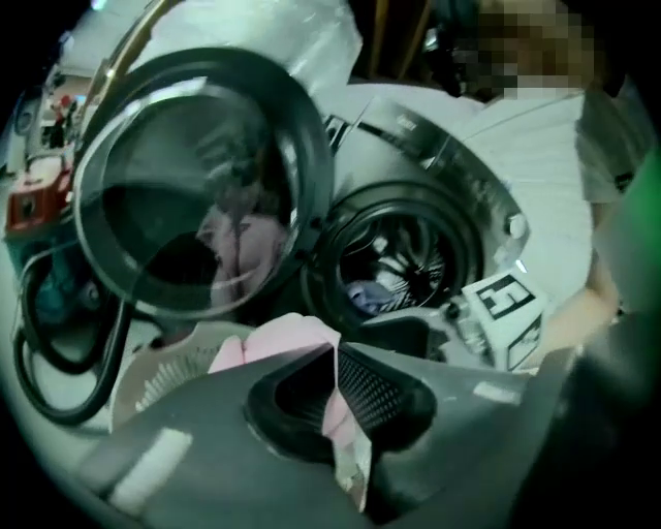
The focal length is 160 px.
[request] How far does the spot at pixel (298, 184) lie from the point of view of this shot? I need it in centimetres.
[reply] The distance from the camera to the spot at pixel (298, 184) is 23.2 centimeters.
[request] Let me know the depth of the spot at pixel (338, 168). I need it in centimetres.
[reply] The distance between the lens and the spot at pixel (338, 168) is 32.4 centimeters.
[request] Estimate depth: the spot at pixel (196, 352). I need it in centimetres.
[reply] Seen from the camera, the spot at pixel (196, 352) lies at a depth of 22.1 centimeters.
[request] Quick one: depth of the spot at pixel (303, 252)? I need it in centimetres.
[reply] Along the camera's viewing axis, the spot at pixel (303, 252) is 34.5 centimeters out.
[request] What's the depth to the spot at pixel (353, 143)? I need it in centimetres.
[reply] Along the camera's viewing axis, the spot at pixel (353, 143) is 30.1 centimeters out.
